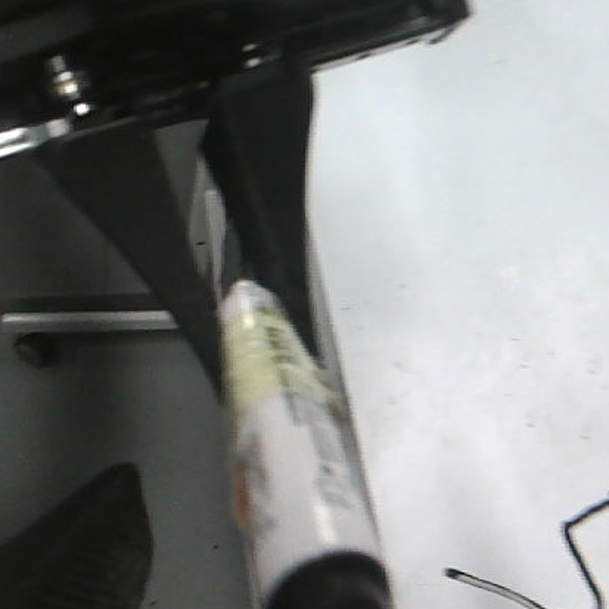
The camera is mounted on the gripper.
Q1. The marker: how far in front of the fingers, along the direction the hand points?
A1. 1.3 cm

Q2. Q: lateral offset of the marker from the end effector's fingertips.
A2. 1.9 cm to the left

